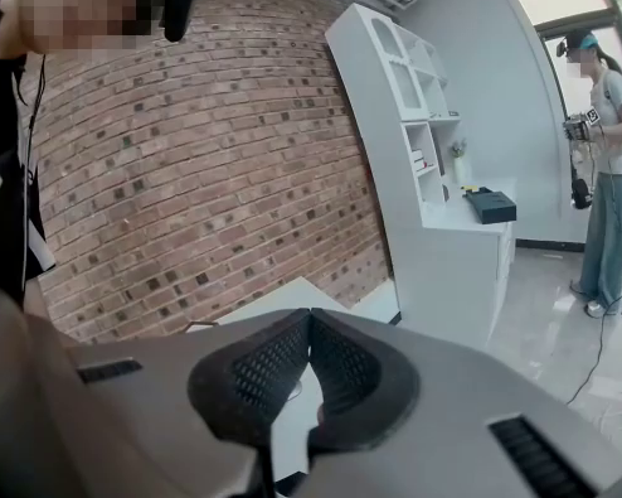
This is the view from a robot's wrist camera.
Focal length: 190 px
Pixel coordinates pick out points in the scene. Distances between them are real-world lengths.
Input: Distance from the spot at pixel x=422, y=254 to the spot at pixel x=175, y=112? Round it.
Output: Going straight from the spot at pixel x=175, y=112 to the spot at pixel x=422, y=254 covers 129 centimeters.
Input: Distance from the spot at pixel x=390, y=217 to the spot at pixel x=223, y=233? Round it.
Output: Going straight from the spot at pixel x=223, y=233 to the spot at pixel x=390, y=217 covers 83 centimeters.
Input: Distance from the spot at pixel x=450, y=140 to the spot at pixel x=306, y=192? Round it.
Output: Going straight from the spot at pixel x=306, y=192 to the spot at pixel x=450, y=140 covers 138 centimeters.
